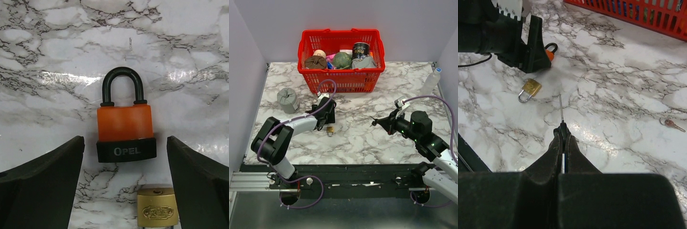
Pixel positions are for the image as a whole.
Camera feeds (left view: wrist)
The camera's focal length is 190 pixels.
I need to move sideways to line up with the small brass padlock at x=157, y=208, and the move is 3 centimeters right.
